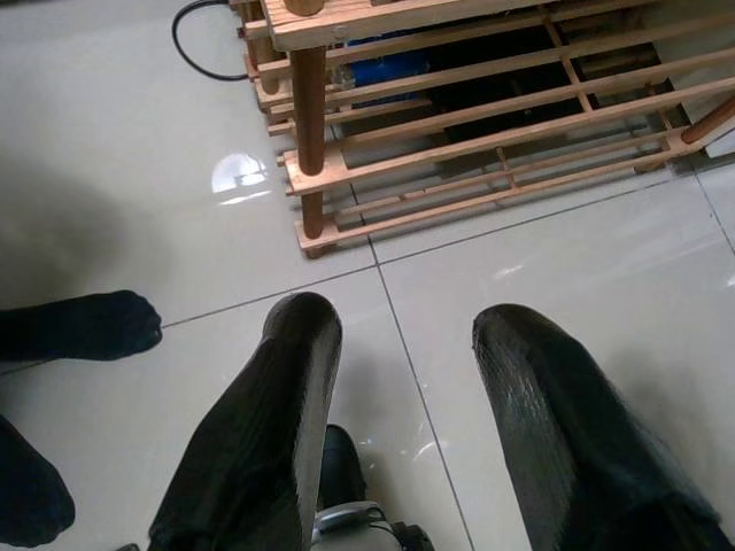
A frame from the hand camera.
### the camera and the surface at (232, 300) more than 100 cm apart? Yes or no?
no

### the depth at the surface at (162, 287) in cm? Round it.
67

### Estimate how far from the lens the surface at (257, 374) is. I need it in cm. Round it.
7

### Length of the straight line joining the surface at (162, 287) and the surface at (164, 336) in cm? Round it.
7

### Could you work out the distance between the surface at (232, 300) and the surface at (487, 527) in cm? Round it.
46

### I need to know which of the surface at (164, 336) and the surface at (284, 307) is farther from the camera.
surface at (164, 336)

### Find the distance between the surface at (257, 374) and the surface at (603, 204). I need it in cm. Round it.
79

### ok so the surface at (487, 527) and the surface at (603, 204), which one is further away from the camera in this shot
surface at (603, 204)

